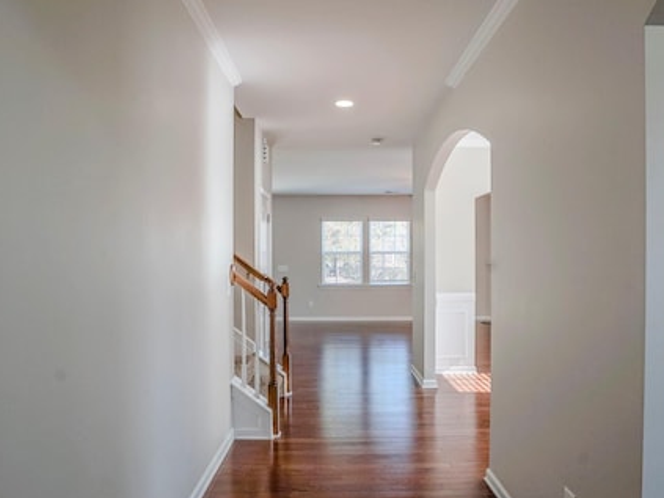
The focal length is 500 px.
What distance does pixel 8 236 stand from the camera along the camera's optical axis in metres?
1.11

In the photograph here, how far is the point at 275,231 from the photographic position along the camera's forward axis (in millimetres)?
10808

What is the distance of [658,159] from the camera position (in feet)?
4.45

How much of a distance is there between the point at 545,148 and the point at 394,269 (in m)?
8.84

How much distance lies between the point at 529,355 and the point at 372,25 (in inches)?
74.6

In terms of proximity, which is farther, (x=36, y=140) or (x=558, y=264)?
(x=558, y=264)

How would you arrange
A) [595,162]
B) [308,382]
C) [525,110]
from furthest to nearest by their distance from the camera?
[308,382], [525,110], [595,162]

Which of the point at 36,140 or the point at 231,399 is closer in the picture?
the point at 36,140

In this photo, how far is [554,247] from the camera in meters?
1.98

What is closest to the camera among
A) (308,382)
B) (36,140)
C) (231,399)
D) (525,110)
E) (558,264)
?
(36,140)

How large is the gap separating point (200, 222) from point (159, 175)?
2.18ft

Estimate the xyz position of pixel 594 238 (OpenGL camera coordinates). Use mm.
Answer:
(874, 36, -1658)

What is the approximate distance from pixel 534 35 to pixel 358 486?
248 centimetres

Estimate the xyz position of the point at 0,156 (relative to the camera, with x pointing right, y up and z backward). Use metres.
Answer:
(-0.70, 0.20, -1.08)

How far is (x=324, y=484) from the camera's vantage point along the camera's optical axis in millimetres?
2869

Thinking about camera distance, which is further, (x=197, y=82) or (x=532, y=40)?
(x=197, y=82)

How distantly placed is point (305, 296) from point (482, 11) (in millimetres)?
8585

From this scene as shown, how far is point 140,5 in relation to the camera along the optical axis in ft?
6.12

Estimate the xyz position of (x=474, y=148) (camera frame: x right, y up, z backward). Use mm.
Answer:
(1615, 1133, -5644)

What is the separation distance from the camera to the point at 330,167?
24.2 ft

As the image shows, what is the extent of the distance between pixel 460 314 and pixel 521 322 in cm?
341

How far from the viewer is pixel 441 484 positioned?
285 centimetres

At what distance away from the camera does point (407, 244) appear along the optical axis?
35.8ft
